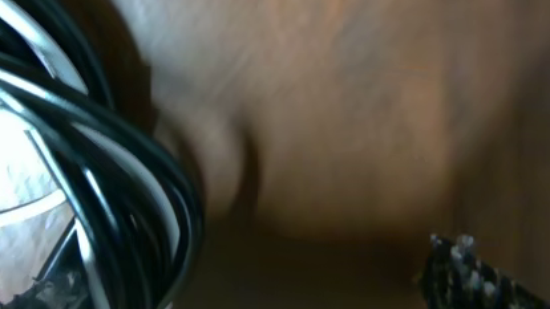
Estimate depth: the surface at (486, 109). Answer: As far as I can tell, the surface at (486, 109) is 3.7 in from the camera.
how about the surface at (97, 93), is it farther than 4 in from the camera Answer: no
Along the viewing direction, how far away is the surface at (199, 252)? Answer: In this image, the depth of the surface at (199, 252) is roughly 3.9 in.
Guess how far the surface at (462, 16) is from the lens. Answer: Along the camera's viewing axis, the surface at (462, 16) is 3.4 in out.
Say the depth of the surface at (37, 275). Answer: The surface at (37, 275) lies at roughly 3.8 in from the camera.
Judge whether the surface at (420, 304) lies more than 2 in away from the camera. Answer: yes
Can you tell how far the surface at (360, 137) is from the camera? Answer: From where the picture was taken, the surface at (360, 137) is about 3.7 in away.
